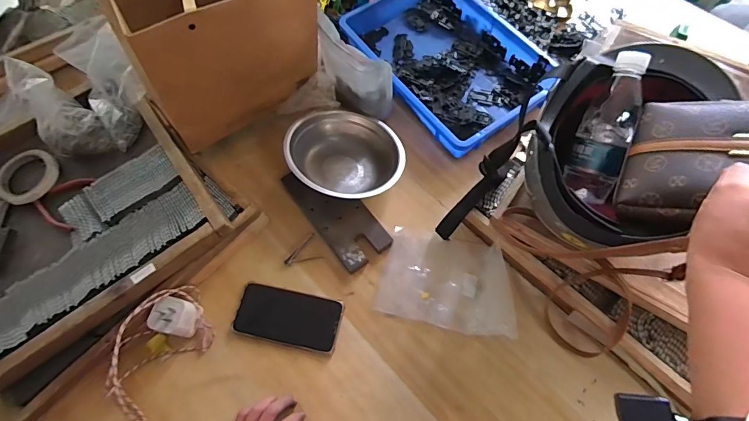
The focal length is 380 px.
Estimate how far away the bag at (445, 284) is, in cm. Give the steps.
Endpoints: (378, 281), (514, 304)
Physical size ~ 20.4 cm
Apparent size = sqrt((514 - 378)**2 + (304 - 281)**2) = 138 px
Depth = focal length * physical size / apparent size = 380 * 20.4 / 138 = 56.2 cm
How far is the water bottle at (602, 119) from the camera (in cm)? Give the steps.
Endpoints: (638, 51), (585, 203)
Physical size ~ 19.1 cm
Apparent size = sqrt((638 - 585)**2 + (203 - 51)**2) = 161 px
Depth = focal length * physical size / apparent size = 380 * 19.1 / 161 = 45.1 cm
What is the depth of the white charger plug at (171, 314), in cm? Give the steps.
Endpoints: (150, 310), (196, 328)
Physical size ~ 7.1 cm
Apparent size = sqrt((196 - 150)**2 + (328 - 310)**2) = 49 px
Depth = focal length * physical size / apparent size = 380 * 7.1 / 49 = 55.1 cm
